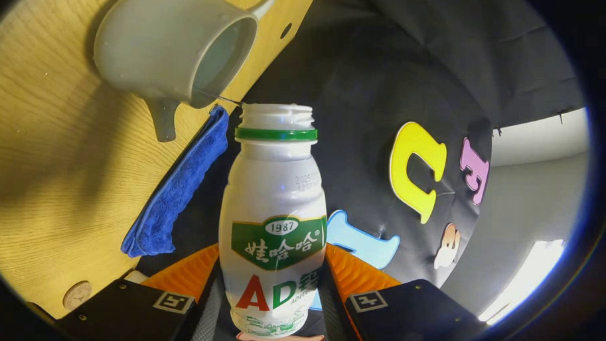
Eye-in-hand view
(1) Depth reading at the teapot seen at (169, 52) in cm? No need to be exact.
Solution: 6 cm.
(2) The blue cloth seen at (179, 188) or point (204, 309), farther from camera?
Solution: The blue cloth seen at (179, 188).
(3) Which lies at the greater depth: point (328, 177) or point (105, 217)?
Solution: Point (328, 177).
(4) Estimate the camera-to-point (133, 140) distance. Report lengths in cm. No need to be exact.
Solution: 16 cm.
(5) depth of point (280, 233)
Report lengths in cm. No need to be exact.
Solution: 9 cm.
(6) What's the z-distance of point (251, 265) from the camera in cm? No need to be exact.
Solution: 9 cm.
